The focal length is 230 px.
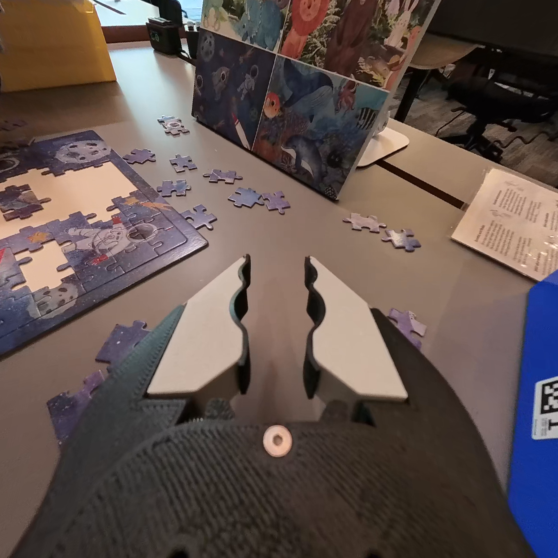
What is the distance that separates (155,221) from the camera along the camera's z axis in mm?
247

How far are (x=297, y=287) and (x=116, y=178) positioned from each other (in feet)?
0.862

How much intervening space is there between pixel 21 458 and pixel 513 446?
29.3cm

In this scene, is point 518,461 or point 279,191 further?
point 279,191

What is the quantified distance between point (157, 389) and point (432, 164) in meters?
0.456

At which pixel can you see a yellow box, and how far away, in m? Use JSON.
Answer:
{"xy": [51, 45], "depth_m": 0.389}

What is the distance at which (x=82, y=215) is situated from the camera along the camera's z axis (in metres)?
0.246

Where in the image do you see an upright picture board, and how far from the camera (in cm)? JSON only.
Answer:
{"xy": [302, 105], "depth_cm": 27.9}

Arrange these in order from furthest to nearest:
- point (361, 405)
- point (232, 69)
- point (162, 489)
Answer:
point (232, 69) → point (361, 405) → point (162, 489)

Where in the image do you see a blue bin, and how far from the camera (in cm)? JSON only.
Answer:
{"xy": [537, 392], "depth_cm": 15.4}

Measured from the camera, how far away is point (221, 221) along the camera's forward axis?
256 mm

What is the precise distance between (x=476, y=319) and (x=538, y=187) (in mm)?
302

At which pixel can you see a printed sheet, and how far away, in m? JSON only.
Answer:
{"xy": [513, 223], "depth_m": 0.287}

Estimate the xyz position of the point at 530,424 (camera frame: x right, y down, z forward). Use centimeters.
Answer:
(15.7, 9.1, 14.6)

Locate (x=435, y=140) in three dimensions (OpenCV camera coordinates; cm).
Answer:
(28.0, -24.8, 41.9)

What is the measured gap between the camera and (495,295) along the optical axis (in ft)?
0.730

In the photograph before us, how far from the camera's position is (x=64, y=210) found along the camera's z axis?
24.8 centimetres

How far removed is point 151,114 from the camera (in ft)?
1.301

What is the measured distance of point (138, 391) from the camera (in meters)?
0.063

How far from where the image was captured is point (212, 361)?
2.80 inches

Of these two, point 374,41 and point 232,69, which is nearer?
point 374,41
